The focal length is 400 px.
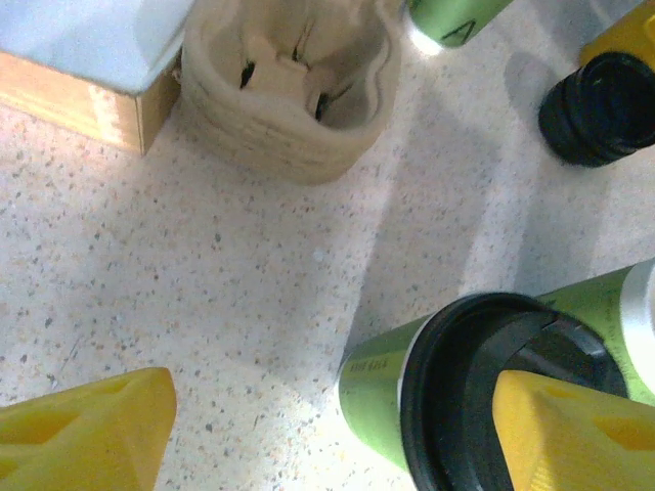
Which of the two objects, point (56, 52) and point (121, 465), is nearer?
point (121, 465)

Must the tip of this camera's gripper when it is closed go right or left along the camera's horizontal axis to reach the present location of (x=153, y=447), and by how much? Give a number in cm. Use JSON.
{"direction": "left", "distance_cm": 3.8}

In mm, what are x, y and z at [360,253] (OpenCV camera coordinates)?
(23, 6, 271)

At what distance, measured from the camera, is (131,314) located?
0.211 meters

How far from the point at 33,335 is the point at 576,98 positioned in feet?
1.364

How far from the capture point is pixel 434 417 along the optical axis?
13.2 cm

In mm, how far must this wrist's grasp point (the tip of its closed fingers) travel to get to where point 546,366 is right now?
87

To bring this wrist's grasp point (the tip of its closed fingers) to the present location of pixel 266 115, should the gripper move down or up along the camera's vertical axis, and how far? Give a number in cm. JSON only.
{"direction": "up", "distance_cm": 9.2}

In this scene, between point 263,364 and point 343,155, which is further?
point 263,364

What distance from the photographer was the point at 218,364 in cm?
21.9

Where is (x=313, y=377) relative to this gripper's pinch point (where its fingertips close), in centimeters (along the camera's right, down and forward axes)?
(-0.9, 4.4, 14.2)

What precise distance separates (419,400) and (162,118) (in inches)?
8.24

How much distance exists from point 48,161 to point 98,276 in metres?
0.072

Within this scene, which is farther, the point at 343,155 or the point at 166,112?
the point at 166,112

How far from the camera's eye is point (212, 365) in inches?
8.58

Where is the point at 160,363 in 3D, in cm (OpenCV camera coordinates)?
(-8.8, 6.3, 20.9)

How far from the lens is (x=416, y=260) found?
0.284m

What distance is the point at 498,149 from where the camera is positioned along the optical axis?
34.7 cm

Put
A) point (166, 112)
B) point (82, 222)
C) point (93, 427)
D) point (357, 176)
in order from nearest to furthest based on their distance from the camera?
point (93, 427) → point (82, 222) → point (166, 112) → point (357, 176)

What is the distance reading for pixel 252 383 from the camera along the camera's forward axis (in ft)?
0.729

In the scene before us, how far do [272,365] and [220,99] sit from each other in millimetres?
145

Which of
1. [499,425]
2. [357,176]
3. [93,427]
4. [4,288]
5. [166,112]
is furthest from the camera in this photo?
[357,176]

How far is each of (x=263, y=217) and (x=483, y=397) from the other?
170mm

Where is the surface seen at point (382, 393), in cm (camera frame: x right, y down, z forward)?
(2.3, 6.2, 16.5)

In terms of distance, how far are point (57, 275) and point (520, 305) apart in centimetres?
22.1

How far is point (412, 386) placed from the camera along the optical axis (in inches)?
5.40

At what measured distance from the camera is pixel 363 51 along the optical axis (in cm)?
22.7
